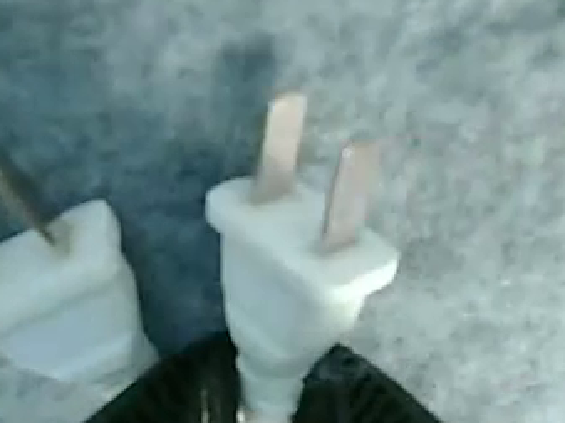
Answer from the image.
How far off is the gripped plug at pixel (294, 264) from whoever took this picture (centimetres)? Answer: Estimated at 8.8 centimetres.
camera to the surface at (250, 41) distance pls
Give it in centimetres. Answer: Somewhere near 9.4 centimetres.
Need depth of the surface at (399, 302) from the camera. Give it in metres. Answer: Around 0.118 metres.
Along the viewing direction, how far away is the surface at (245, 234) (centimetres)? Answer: About 9.0 centimetres from the camera.
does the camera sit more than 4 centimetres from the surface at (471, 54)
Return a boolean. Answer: true
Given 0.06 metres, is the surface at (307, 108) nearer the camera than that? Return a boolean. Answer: false
